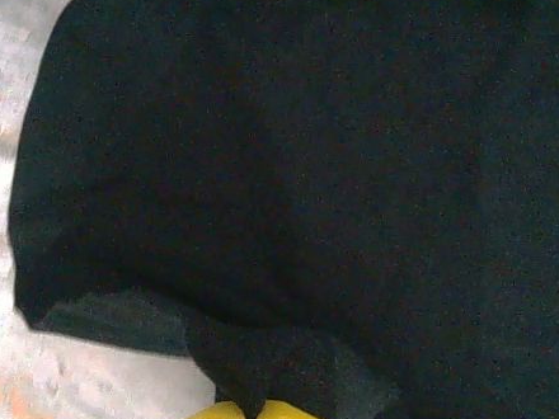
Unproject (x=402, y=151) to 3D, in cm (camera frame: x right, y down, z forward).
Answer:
(6.1, -2.8, 25.6)

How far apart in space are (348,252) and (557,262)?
114mm

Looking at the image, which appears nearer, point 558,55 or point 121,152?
point 121,152

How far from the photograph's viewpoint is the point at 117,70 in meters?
0.231

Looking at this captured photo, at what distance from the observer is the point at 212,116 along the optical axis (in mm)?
239

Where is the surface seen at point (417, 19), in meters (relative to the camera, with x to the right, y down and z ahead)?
(0.069, -0.095, 0.262)

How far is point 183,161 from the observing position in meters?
0.235

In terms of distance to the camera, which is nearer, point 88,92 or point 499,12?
point 88,92

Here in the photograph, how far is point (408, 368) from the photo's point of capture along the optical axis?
248mm

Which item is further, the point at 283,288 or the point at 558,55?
the point at 558,55

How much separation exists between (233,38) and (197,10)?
2.1 centimetres

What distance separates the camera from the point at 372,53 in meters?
0.257

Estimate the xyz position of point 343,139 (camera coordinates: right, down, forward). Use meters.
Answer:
(0.031, -0.034, 0.250)

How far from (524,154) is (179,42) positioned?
0.184 meters

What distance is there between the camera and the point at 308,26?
25.1 cm

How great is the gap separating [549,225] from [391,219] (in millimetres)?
87

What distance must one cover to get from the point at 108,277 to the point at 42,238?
35 mm

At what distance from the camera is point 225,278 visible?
23.3 cm

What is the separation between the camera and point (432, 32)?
26.3cm

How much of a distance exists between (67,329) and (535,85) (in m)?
0.264

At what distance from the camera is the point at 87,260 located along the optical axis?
221 mm
